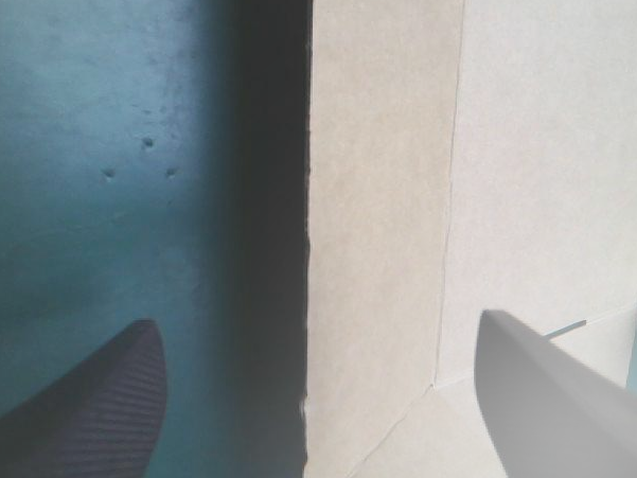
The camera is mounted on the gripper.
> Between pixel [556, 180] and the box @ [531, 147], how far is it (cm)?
~2.9cm
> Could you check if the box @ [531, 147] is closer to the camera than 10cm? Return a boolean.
false
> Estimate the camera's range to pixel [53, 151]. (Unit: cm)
~13.3cm
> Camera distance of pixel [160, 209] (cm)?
~15.3cm
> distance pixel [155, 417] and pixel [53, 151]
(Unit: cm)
~7.1cm
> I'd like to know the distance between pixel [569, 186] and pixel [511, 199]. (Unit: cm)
~4.4cm
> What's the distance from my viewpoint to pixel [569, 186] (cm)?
~26.6cm
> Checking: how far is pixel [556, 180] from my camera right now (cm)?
~25.9cm
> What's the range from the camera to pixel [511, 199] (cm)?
~24.3cm
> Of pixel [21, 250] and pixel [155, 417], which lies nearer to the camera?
pixel [155, 417]
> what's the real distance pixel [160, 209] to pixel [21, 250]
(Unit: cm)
~3.7cm
